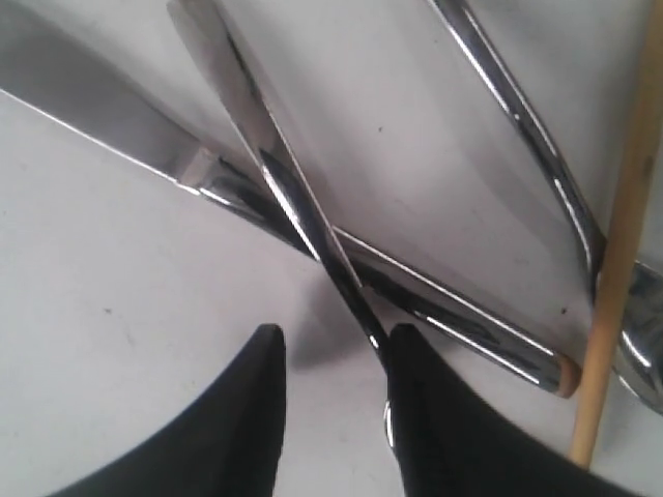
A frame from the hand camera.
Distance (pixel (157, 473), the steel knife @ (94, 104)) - 8.7 cm
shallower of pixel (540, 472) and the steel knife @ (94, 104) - pixel (540, 472)
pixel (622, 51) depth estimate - 12.5 cm
